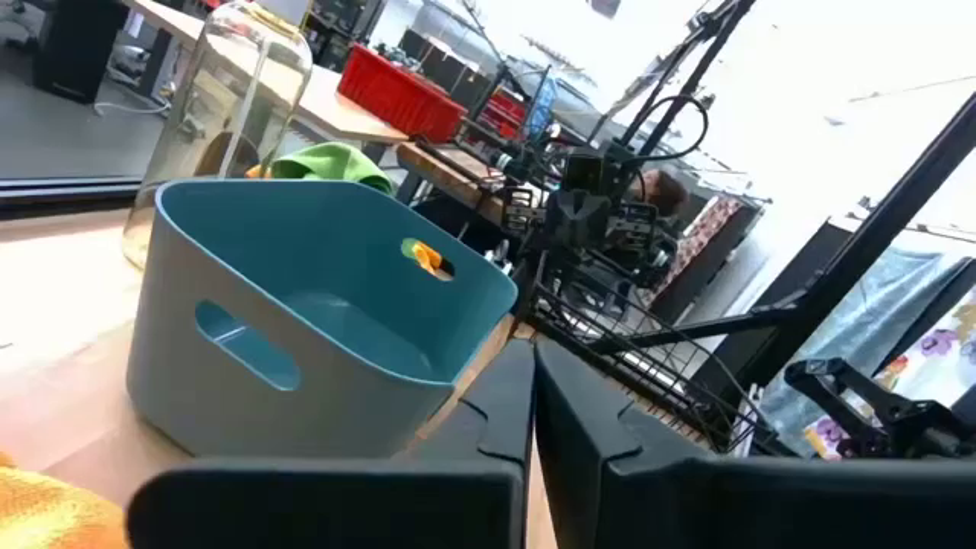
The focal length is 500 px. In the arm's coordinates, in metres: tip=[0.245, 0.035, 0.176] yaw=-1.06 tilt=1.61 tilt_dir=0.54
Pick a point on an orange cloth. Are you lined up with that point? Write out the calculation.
Orange cloth: at (55, 517)
Going straight down, the gripper lands: below the picture
Error right in the picture ≈ -0.105 m
Error up in the picture ≈ 0.050 m
Picture right, in the arm's axes = (cos(yaw), sin(yaw)) = (cos(-1.06), sin(-1.06)) = (0.489, -0.872)
Picture up, in the arm's axes = (-sin(yaw), cos(yaw)) = (0.872, 0.489)
Move = error right * picture right + error up * picture up = -0.105 * (0.489, -0.872) + 0.050 * (0.872, 0.489) = (-0.008, 0.116) m
Target = tip + move = (0.245, 0.035) + (-0.008, 0.116) = (0.237, 0.151) m
Distance to move = sqrt((-0.008)^2 + 0.116^2) = 0.116 m
Lined up (within 0.02 m)? 0.116 >= 0.02, so no
